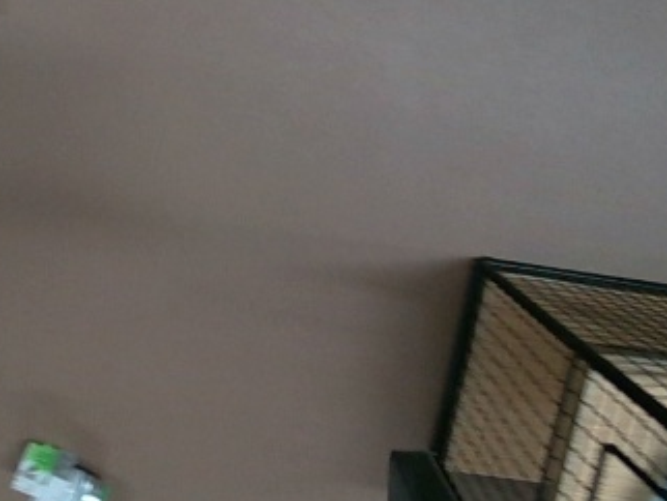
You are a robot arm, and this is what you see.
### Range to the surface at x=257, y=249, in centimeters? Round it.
57 cm.

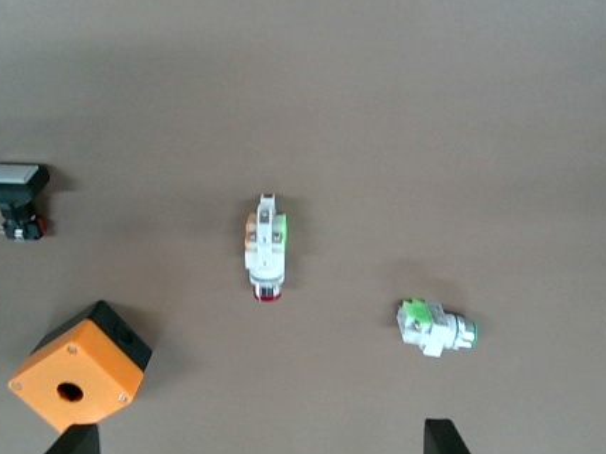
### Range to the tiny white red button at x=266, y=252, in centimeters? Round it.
42 cm.

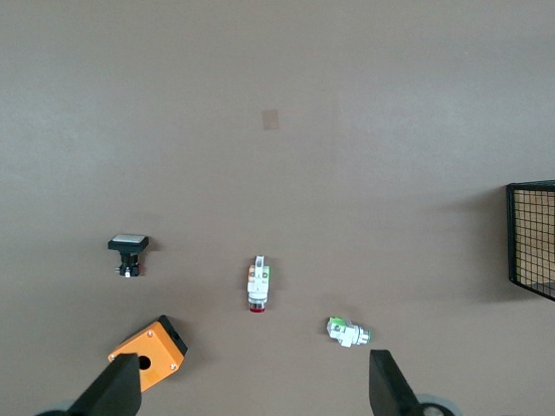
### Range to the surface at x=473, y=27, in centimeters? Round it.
58 cm.

